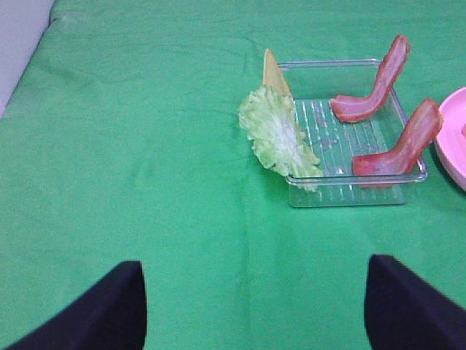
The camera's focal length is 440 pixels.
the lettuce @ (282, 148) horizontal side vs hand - right
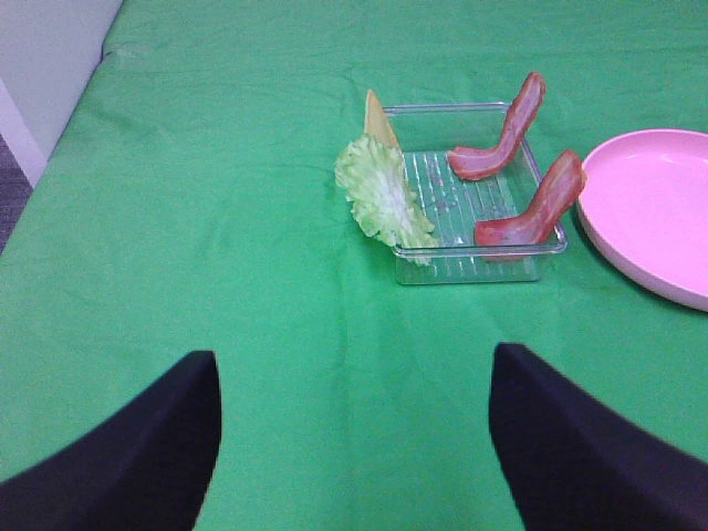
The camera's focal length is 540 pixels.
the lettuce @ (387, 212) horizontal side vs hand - right
